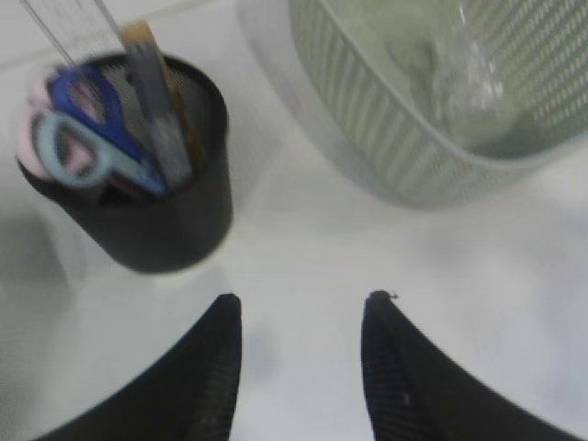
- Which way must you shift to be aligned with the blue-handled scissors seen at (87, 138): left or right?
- Left.
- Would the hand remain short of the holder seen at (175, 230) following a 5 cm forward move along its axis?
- Yes.
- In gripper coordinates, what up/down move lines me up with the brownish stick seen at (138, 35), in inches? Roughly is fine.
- 3 in up.
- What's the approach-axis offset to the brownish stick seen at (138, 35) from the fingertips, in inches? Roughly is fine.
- Around 4 in.
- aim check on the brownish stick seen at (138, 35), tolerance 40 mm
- No.
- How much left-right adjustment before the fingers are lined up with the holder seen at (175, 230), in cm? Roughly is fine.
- 5 cm to the left.
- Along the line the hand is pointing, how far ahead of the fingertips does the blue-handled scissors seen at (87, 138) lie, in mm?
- Around 75 mm.
